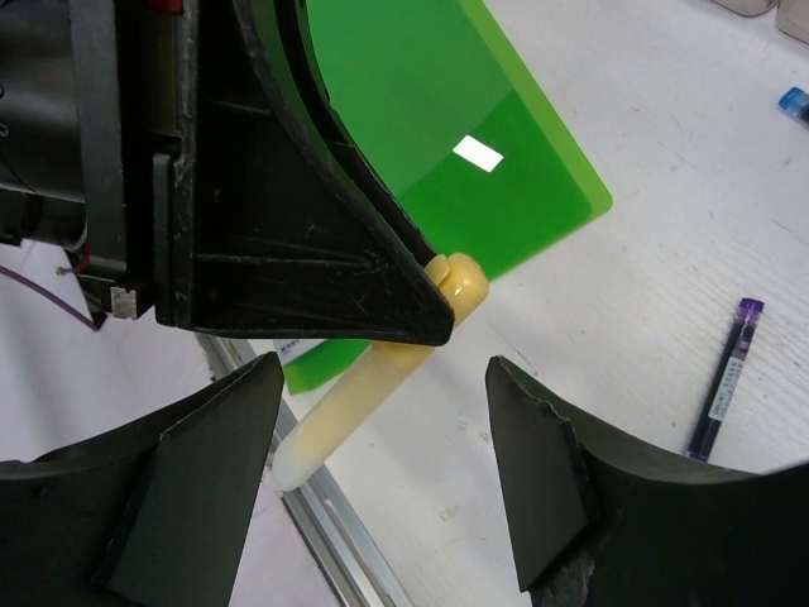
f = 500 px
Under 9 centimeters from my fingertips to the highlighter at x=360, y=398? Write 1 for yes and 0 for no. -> 1
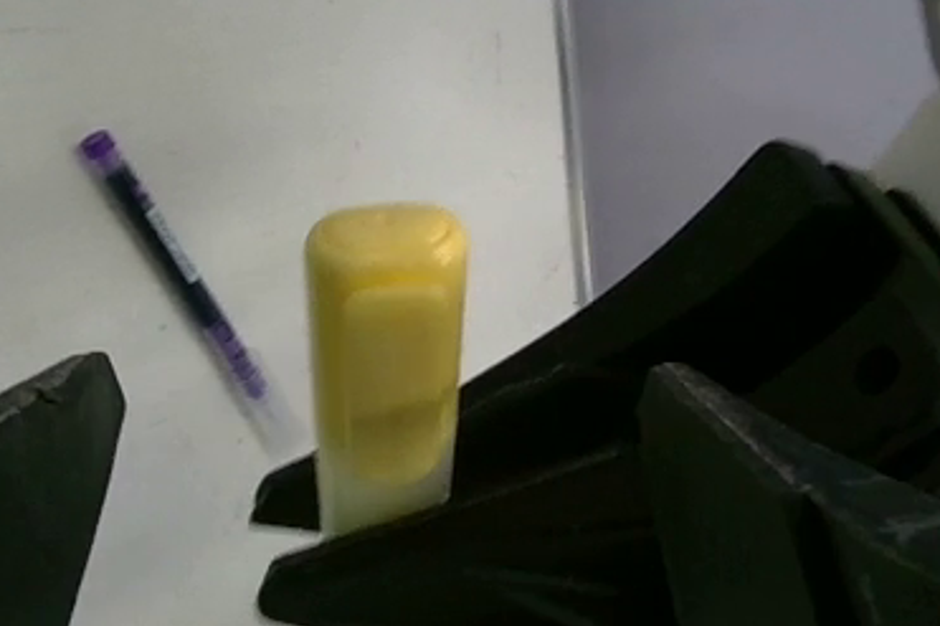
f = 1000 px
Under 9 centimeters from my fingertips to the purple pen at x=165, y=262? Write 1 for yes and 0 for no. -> 0
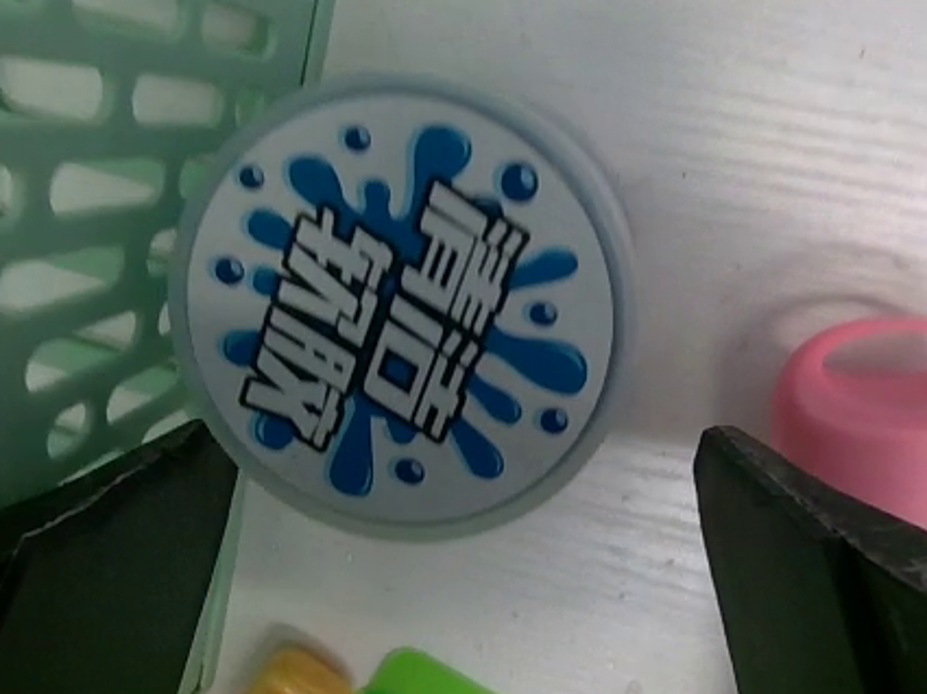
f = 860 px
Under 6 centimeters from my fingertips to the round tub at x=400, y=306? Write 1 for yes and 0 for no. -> 1
